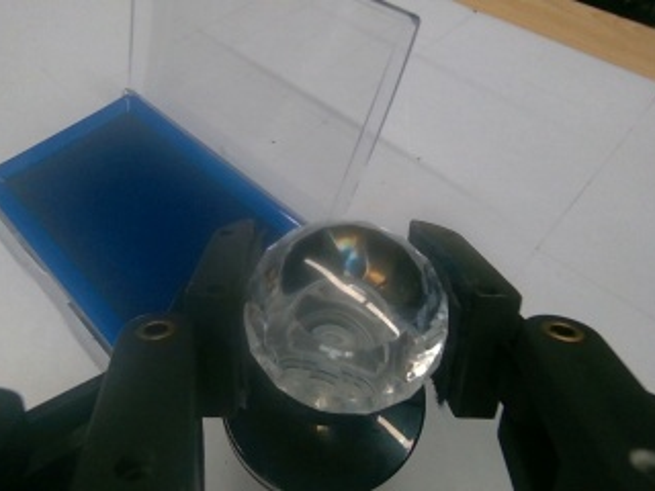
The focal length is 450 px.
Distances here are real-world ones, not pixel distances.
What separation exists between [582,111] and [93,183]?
25.0 cm

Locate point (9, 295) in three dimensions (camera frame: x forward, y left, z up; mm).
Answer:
(171, 130, -20)

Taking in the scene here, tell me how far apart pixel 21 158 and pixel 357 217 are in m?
0.156

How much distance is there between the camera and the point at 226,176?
190mm

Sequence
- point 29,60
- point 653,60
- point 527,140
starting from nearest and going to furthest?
point 527,140 < point 29,60 < point 653,60

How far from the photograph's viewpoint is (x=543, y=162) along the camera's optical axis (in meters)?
0.224

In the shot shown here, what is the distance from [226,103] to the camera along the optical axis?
0.797 ft

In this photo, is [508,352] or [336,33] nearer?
[508,352]

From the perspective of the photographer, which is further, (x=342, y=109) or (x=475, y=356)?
(x=342, y=109)

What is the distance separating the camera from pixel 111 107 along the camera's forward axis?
0.702 ft

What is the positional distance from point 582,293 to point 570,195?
0.053m

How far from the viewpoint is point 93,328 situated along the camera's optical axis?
6.02 inches

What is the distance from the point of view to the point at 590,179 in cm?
21.9

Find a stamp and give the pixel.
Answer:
(344, 316)

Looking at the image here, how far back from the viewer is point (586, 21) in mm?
332

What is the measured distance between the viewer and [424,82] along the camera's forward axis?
258 mm

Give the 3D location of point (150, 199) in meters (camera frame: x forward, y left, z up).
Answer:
(0.184, 0.075, 0.020)

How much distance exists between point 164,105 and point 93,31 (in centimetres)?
9.8
